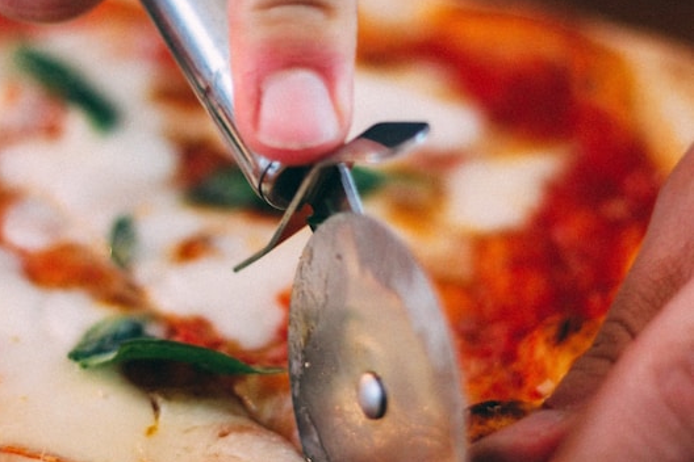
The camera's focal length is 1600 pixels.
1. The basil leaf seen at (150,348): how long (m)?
About 0.046 metres.
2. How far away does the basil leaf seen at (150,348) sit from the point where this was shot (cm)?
About 35.7 centimetres.
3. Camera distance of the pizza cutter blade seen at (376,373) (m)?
About 0.308 metres.
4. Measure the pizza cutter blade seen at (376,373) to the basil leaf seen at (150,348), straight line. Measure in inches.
About 2.7 inches.
